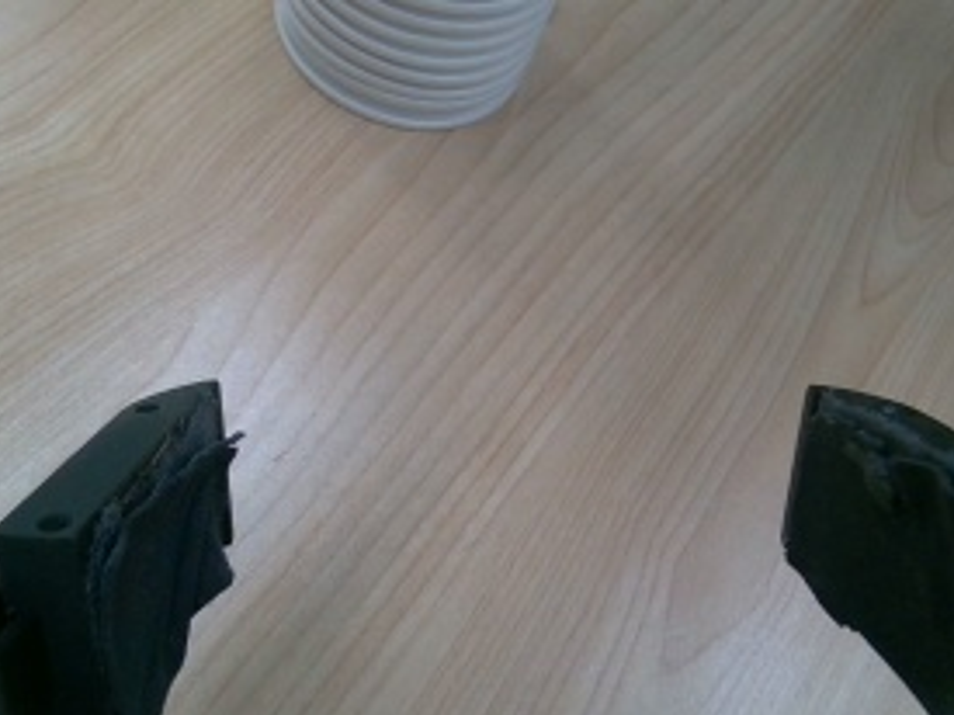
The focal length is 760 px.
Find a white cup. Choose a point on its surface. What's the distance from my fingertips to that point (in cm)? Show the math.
Where the fingertips would meet: at (500, 430), depth ~ 11.2 cm
White cup: at (421, 60), depth ~ 18.1 cm
Ahead = object depth - fingertip depth = 18.1 - 11.2 = 6.9 cm
Right of the fingertips ~ -1.3 cm
Down from the fingertips ~ -8.8 cm
Total distance = sqrt(ahead**2 + right**2 + down**2) = sqrt(6.9**2 + (-1.3)**2 + (-8.8)**2) = 11.3 cm
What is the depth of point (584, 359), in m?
0.19
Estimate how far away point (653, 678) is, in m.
0.16
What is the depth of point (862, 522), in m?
0.08
